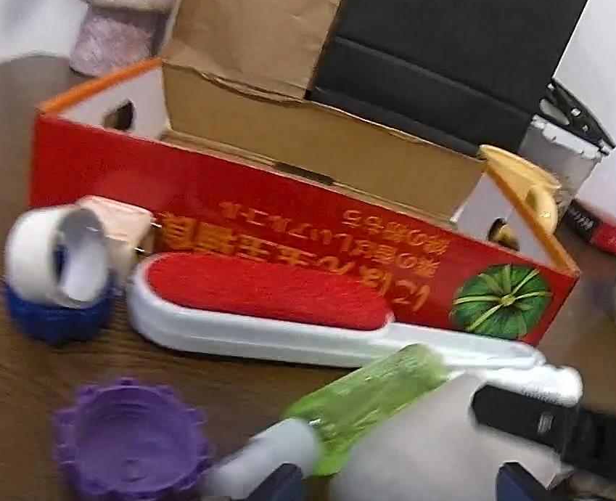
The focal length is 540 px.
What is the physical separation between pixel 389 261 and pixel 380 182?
0.724 feet

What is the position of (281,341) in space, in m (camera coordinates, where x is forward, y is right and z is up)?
(0.240, -0.012, -0.040)

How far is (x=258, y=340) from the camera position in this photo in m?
0.237

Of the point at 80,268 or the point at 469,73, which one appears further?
the point at 469,73

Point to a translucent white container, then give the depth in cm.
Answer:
(421,497), 15.1 cm

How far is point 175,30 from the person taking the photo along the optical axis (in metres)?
0.660

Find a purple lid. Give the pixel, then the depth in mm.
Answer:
[130,446], 167 mm

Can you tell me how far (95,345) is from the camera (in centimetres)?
22.7

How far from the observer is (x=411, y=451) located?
0.161 meters

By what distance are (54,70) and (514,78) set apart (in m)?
0.564

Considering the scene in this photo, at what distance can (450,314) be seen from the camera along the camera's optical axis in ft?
1.006

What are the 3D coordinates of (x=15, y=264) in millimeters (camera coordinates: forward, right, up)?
(199, -120, -1)

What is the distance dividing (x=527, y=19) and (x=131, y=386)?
0.573 metres

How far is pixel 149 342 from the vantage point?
0.239 m

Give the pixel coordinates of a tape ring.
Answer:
(51, 257)

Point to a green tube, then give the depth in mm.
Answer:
(370, 398), 203 mm

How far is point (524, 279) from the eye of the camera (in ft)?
0.960

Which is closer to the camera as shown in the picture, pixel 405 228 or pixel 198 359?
pixel 198 359

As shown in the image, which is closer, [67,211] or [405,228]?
[67,211]

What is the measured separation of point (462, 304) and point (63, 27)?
733 millimetres

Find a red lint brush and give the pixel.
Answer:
(261,293)

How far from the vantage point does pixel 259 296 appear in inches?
9.69
